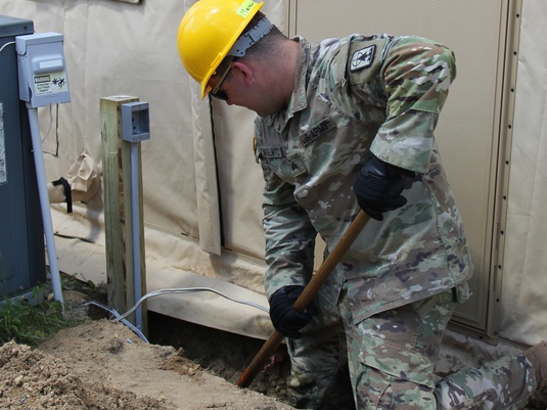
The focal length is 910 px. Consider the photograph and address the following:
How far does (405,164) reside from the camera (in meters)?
2.79

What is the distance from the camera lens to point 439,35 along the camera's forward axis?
3.34 m

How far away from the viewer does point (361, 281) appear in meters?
3.27

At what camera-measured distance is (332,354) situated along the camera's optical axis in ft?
12.5

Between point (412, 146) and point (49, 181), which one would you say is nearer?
point (412, 146)

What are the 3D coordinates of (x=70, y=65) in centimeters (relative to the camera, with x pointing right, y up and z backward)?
(-114, 78, -508)

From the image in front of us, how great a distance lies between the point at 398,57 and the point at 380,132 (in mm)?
238

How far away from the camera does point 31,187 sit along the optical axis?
13.4 ft

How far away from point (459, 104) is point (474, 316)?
0.84 m

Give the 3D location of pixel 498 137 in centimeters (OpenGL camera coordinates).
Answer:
(81, 24, -330)

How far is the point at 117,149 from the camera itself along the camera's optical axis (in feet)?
13.2

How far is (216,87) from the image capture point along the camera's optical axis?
3.12 meters

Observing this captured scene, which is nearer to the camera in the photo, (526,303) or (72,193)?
(526,303)

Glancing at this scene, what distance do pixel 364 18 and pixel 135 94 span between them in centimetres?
159

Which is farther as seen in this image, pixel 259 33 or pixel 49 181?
pixel 49 181

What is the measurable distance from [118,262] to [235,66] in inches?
58.9

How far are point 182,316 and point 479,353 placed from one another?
1.48 m

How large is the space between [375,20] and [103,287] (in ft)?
6.87

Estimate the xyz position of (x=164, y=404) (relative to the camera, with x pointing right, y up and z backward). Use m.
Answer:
(-0.39, -0.71, -3.28)

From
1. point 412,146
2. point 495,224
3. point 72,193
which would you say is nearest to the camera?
point 412,146

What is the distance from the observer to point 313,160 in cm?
321

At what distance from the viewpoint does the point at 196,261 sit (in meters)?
4.69

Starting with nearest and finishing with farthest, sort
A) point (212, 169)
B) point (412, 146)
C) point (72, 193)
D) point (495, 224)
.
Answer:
point (412, 146) → point (495, 224) → point (212, 169) → point (72, 193)
